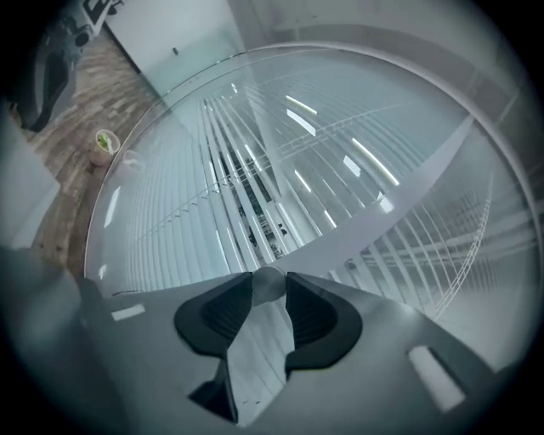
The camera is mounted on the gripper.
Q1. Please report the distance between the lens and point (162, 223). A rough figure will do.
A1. 0.22 m

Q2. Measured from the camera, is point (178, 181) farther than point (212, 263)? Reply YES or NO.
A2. YES

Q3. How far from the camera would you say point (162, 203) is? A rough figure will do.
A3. 0.25 m

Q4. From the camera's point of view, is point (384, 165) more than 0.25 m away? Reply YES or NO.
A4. NO

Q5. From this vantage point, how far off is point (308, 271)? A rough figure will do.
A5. 0.11 m

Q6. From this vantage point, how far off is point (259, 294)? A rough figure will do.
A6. 0.11 m

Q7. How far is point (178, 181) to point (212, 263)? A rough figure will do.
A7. 0.22 m

